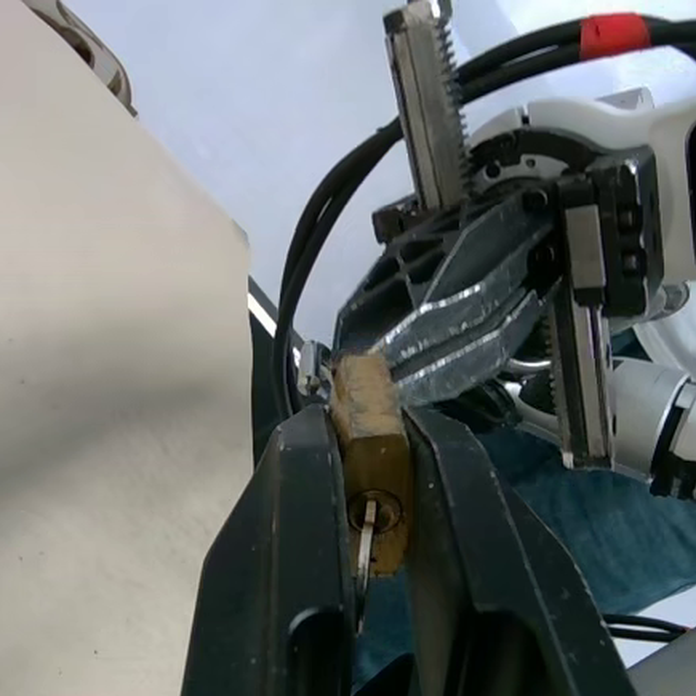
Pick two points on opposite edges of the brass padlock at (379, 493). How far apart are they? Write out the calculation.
Physical size ≈ 3.5 cm
Endpoints: (359, 355), (392, 573)
Size in the image = √((392 − 359)² + (573 − 355)²) = 220 px
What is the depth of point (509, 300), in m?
0.141
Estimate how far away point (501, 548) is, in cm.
6.5
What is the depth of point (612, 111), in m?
0.148
